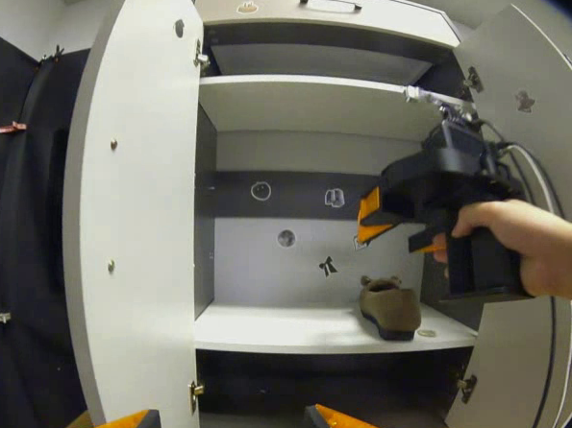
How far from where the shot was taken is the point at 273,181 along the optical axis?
0.693m

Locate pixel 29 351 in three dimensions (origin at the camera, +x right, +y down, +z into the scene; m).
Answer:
(-0.824, 0.474, 0.636)

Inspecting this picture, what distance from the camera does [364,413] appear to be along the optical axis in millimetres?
446

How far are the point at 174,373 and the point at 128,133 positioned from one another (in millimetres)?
296

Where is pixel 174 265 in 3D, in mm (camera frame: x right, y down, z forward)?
(-125, 64, 324)

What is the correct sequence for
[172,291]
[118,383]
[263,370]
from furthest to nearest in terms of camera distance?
1. [263,370]
2. [172,291]
3. [118,383]

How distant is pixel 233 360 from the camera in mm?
636

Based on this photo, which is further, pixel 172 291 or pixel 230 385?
pixel 230 385

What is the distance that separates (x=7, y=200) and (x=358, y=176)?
3.375ft

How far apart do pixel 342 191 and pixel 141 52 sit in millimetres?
552

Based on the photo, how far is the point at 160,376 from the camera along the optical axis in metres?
0.250

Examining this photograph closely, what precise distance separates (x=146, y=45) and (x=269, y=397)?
2.170ft

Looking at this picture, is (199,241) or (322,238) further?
(322,238)

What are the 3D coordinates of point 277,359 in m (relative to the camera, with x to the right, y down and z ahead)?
(-0.010, 0.381, 0.640)

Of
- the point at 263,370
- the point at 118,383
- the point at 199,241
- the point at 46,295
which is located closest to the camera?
the point at 118,383

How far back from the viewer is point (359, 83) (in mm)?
457

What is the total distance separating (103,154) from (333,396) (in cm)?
61.0

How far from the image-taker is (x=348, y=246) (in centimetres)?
69.1

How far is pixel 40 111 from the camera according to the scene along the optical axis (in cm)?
78.3

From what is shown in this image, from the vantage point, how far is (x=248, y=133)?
702mm

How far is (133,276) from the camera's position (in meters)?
0.220

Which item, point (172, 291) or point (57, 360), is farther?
point (57, 360)

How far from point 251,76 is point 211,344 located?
1.553ft
